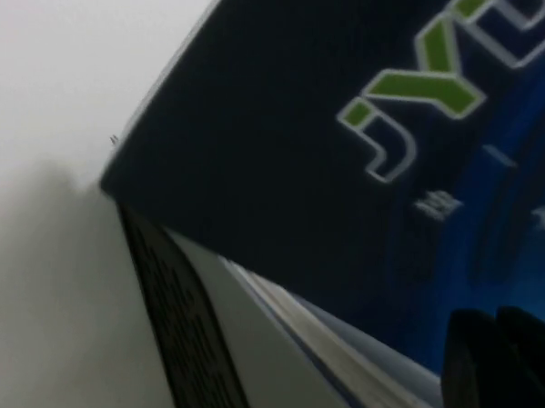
what depth is the surface at x=529, y=379 at
Write numbers in words. eighty-five millimetres
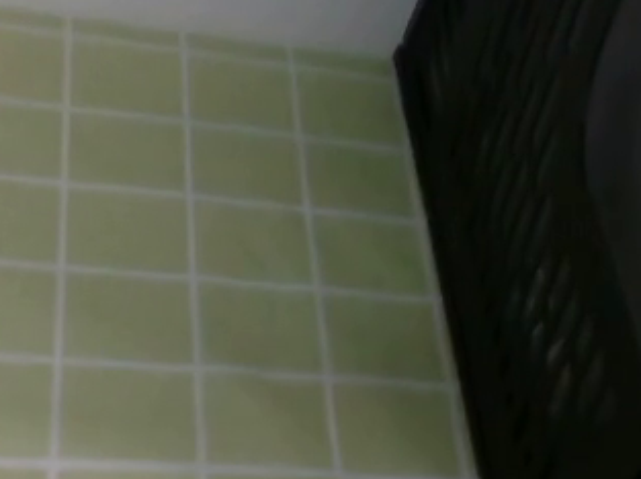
what depth is the surface at x=332, y=455 at
Write numbers in words. four hundred forty-five millimetres
